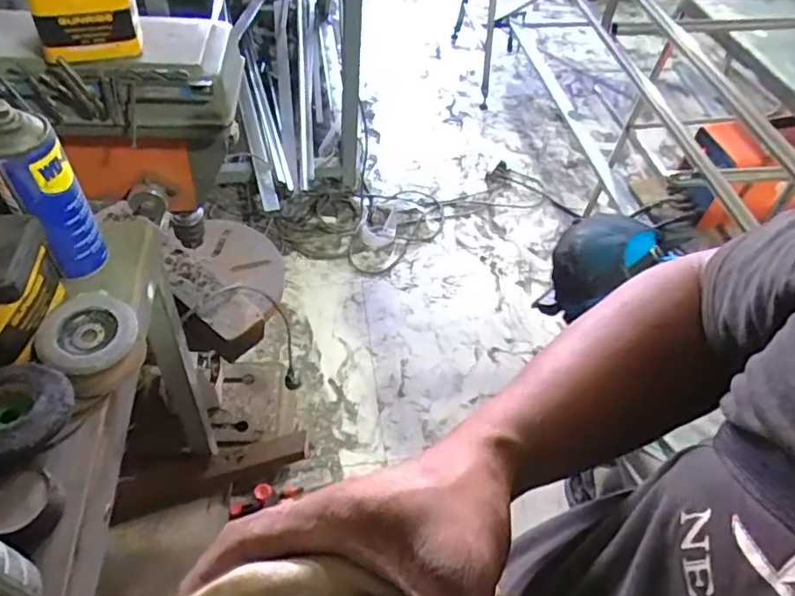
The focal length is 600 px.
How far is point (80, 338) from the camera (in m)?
0.591
